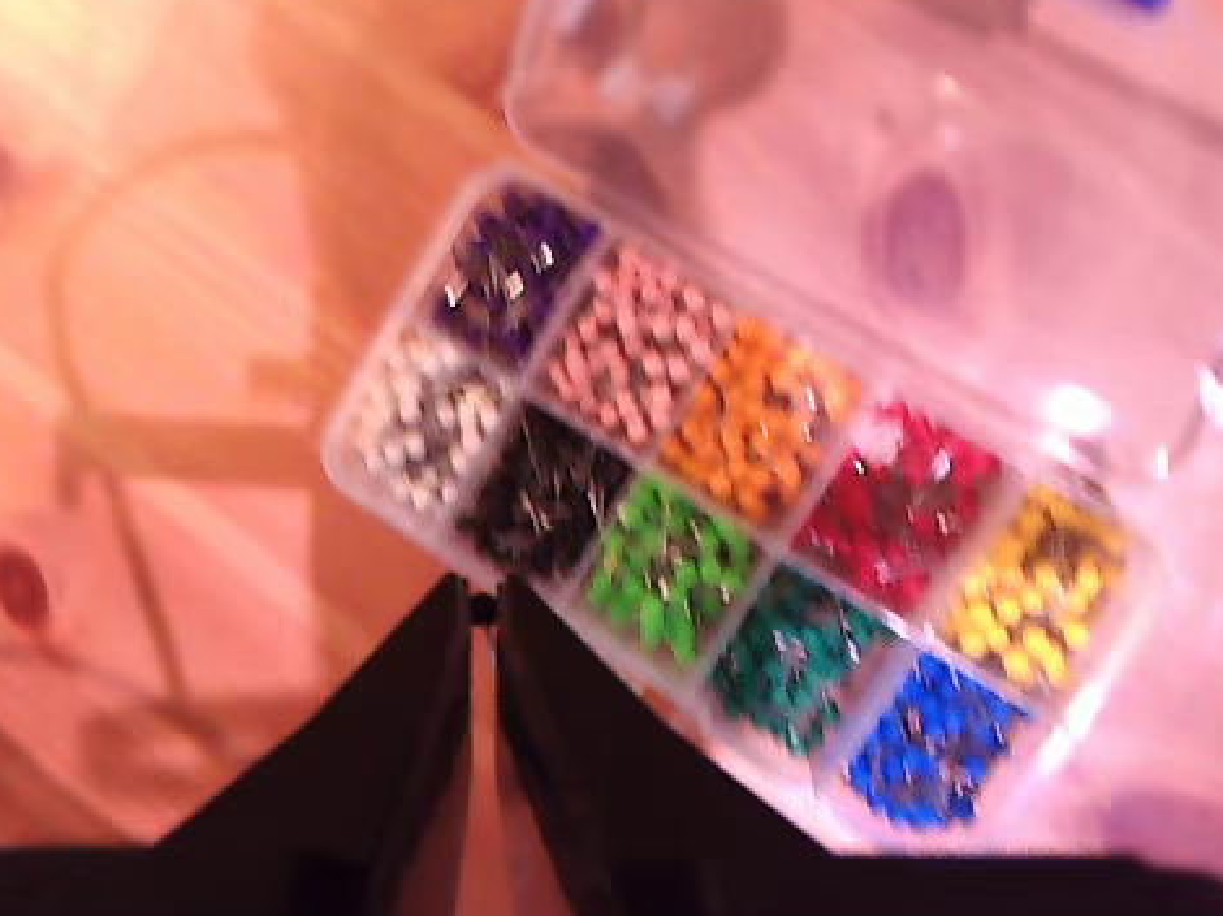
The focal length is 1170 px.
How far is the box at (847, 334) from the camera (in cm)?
19.1
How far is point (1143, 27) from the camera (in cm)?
19.0
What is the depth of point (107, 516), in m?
0.237
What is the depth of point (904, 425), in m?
0.192
